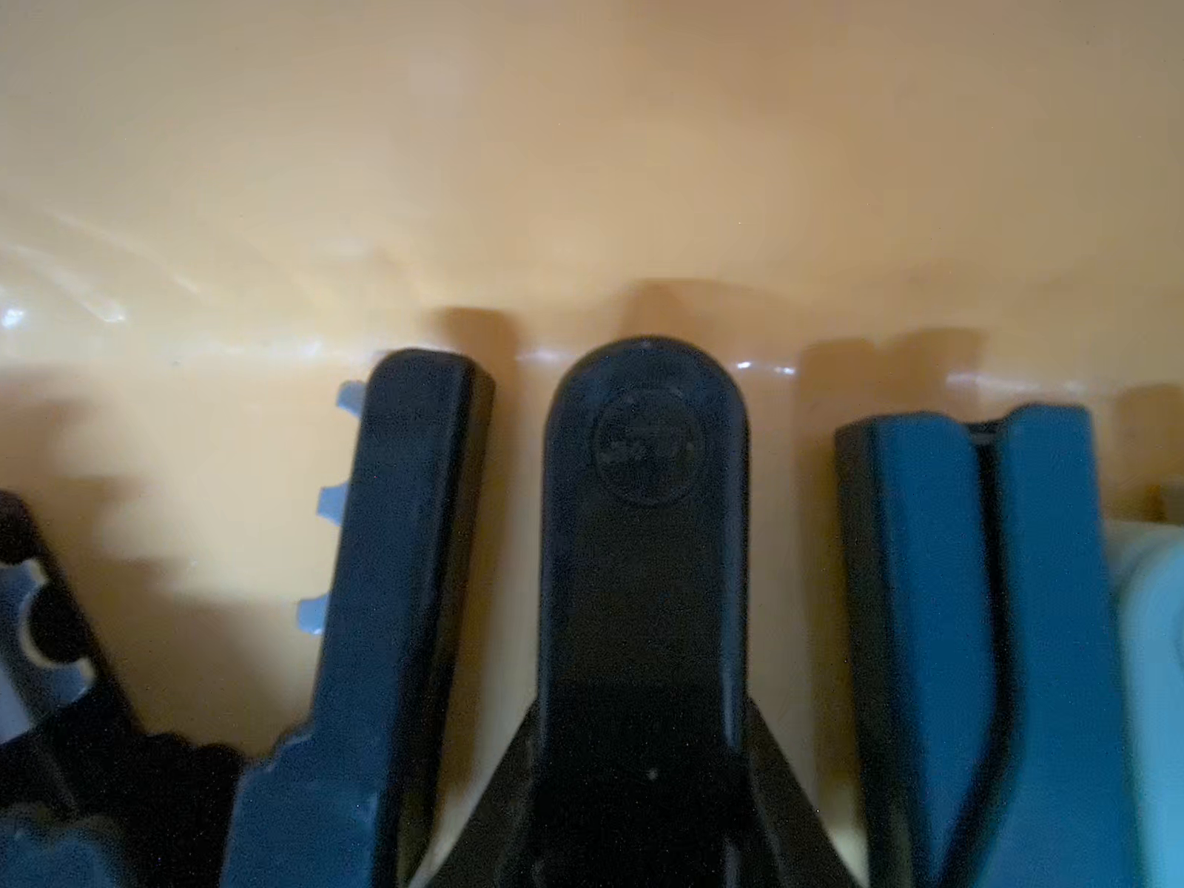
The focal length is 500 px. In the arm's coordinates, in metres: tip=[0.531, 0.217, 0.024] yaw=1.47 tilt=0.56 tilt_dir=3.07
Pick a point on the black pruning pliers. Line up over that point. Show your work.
Black pruning pliers: pixel (642, 461)
Where the gripper would land: (646, 722)
Offset right in the image ≈ -0.001 m
Offset up in the image ≈ 0.045 m
Image right, in the arm's axes = (cos(yaw), sin(yaw)) = (cos(1.47), sin(1.47)) = (0.101, 0.995)
Image up, in the arm's axes = (-sin(yaw), cos(yaw)) = (-0.995, 0.101)
Move = offset right · image right + offset up · image up = -0.001 · (0.101, 0.995) + 0.045 · (-0.995, 0.101) = (-0.045, 0.004) m
New position = tip + move = (0.531, 0.217) + (-0.045, 0.004) = (0.486, 0.221) m
Length of the move = √((-0.045)² + 0.004²) = 0.045 m
Lined up before the move (within 0.02 m)? 0.045 ≥ 0.02, so no
